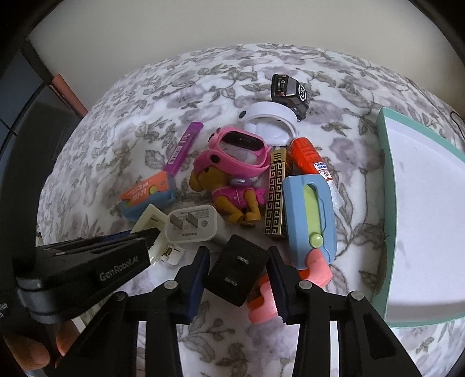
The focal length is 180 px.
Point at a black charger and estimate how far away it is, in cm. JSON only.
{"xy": [237, 272], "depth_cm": 9.7}
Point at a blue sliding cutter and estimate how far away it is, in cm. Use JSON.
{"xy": [311, 214], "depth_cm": 12.3}
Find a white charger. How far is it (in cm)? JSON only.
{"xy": [191, 226], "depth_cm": 12.5}
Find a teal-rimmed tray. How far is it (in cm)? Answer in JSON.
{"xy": [386, 179], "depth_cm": 13.0}
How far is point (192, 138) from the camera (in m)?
0.208
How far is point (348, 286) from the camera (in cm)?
11.8
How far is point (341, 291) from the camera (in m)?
0.119
